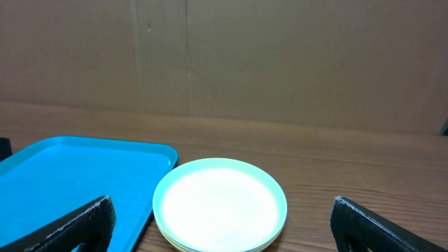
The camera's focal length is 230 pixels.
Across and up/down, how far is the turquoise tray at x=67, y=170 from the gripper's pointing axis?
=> The alignment correction needed for the turquoise tray at x=67, y=170 in gripper coordinates is 10.9 in to the left and 6.6 in down.
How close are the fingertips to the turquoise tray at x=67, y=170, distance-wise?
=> Estimated at 16.3 in.
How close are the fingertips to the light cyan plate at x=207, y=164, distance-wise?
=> Estimated at 12.0 in.
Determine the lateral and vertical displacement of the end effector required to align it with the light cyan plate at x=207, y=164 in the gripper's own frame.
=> The gripper should go 1.1 in to the left and 6.1 in down.
